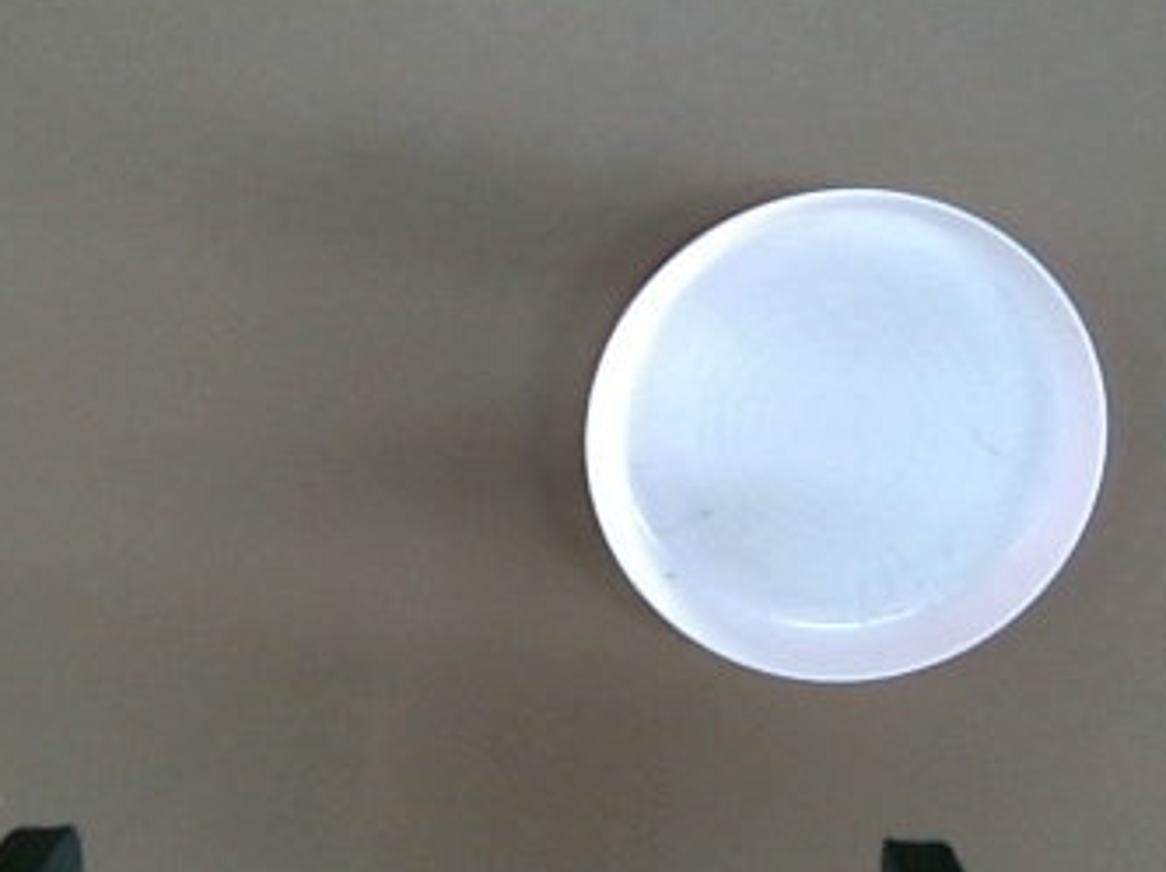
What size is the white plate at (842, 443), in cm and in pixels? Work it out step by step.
Physical size ≈ 18.6 cm
Edge pixels: (665, 616), (1029, 252)
Apparent size = √((1029 − 665)² + (616 − 252)²) = 515 px
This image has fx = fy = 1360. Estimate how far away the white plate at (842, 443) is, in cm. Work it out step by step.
Depth = focal length × physical size / apparent size = 1360 × 18.6 / 515 = 49.1 cm
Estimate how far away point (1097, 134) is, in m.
0.472
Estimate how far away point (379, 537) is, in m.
0.524
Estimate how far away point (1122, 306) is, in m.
0.487
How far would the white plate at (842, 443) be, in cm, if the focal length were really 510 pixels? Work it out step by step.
Depth = focal length × physical size / apparent size = 510 × 18.6 / 515 = 18.4 cm
